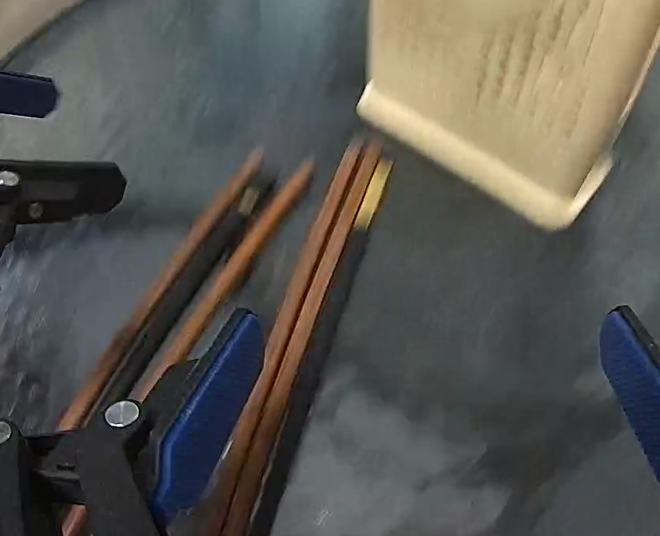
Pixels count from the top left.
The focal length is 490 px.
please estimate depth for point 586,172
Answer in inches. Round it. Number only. 7
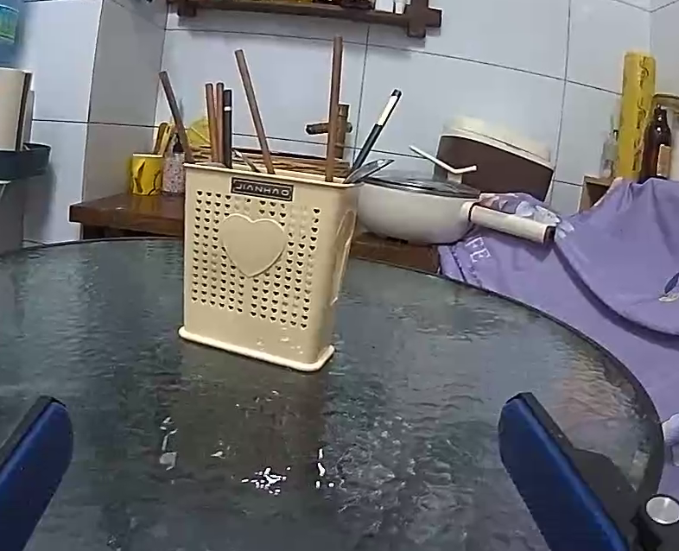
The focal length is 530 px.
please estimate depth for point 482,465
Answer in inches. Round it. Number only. 13
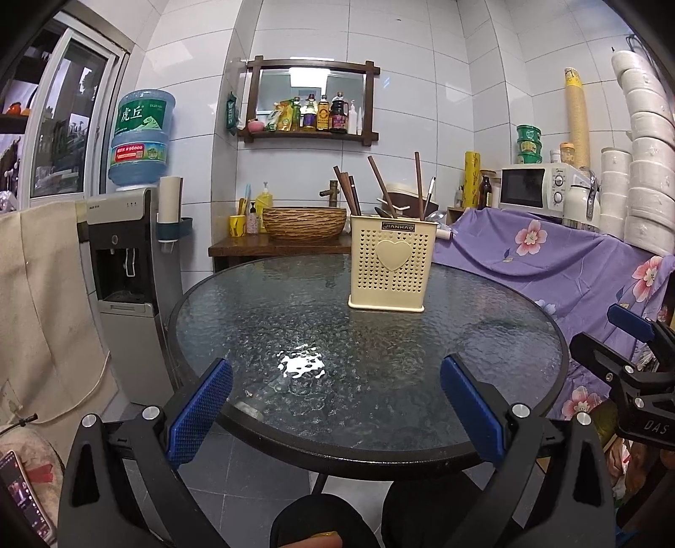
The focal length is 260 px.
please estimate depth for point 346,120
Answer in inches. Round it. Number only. 46
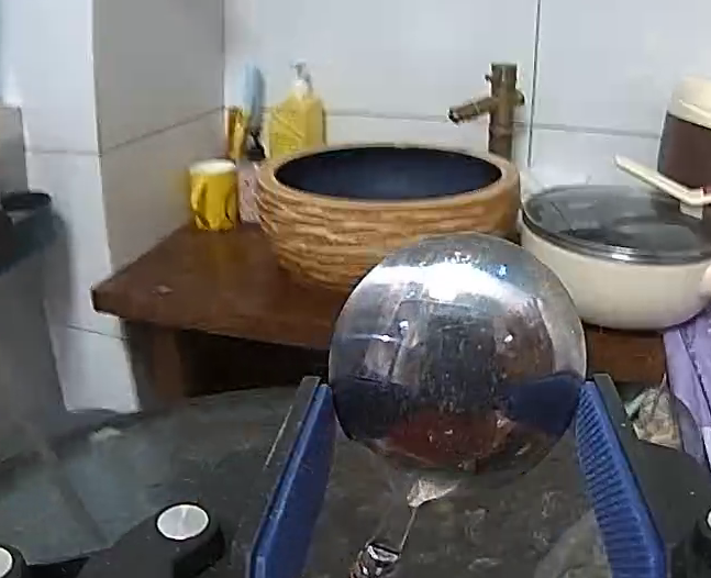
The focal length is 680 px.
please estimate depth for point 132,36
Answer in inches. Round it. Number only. 37
